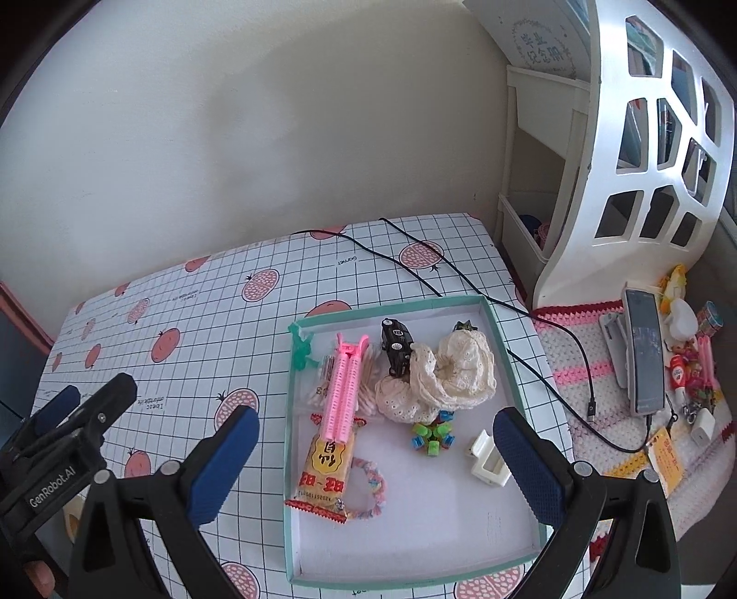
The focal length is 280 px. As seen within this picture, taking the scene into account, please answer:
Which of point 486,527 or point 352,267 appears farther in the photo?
point 352,267

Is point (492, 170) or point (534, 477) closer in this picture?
point (534, 477)

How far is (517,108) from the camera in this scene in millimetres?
352

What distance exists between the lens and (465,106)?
1.276ft

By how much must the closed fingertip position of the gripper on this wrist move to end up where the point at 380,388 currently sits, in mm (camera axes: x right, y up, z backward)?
(11, -40, -153)

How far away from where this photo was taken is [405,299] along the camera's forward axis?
399mm

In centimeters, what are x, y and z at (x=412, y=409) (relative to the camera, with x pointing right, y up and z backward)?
(4.1, -9.0, -25.2)

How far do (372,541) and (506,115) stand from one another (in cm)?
66.9

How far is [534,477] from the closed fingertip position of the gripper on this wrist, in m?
0.08

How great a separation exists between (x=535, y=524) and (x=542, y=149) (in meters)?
0.63

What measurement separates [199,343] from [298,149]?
0.39 metres

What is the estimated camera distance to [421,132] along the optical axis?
0.44 metres

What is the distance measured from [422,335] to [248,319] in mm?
276

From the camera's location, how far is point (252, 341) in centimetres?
39.9

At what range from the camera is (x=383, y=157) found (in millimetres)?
477

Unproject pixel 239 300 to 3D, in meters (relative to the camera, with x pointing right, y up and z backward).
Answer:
(-0.229, 0.023, -0.466)

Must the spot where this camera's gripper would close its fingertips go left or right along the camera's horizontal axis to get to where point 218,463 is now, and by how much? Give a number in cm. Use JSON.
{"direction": "left", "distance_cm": 4.7}

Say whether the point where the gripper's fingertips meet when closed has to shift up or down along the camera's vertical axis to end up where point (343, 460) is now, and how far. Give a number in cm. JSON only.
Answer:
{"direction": "down", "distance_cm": 9.9}

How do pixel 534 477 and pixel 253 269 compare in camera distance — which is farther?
pixel 253 269

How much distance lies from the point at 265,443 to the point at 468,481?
22.7cm

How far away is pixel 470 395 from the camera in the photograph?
0.766ft

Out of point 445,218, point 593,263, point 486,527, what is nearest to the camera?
point 486,527

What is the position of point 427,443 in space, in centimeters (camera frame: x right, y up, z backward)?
(5.5, -12.1, -24.2)

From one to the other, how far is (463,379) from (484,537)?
0.16 m

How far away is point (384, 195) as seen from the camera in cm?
53.5

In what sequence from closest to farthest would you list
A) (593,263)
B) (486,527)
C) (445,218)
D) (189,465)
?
(189,465), (486,527), (593,263), (445,218)

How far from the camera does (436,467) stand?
0.24 m
